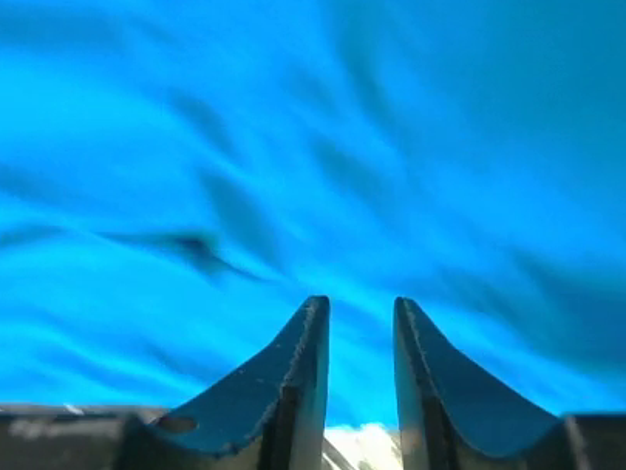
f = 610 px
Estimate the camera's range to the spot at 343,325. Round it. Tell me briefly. It's 22 centimeters away.
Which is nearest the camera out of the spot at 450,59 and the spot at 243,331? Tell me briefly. The spot at 450,59 is in front.
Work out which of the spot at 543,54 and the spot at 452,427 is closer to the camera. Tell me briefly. The spot at 452,427, by the look of it.
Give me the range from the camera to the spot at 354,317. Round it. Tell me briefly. I'd estimate 22 centimeters.
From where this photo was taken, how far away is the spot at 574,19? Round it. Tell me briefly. Looks like 14 centimeters.
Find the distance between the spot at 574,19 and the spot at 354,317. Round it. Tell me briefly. ~12 centimeters
